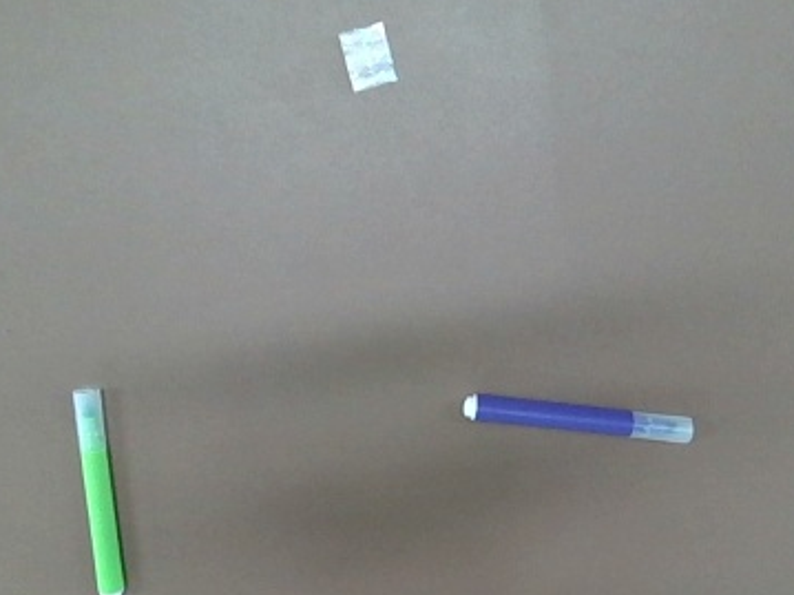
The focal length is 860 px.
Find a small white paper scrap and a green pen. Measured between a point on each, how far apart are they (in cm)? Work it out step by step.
Small white paper scrap: at (363, 47), depth ~ 44.4 cm
Green pen: at (107, 556), depth ~ 51.7 cm
Offset across the image ~ 31.8 cm
Depth offset = 51.7 - 44.4 = 7.3 cm
Total distance = sqrt(offset across the image**2 + depth offset**2) = sqrt(31.8**2 + 7.3**2) = 32.6 cm
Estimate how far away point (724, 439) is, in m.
0.501
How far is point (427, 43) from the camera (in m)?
0.443
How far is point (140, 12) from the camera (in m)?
0.440
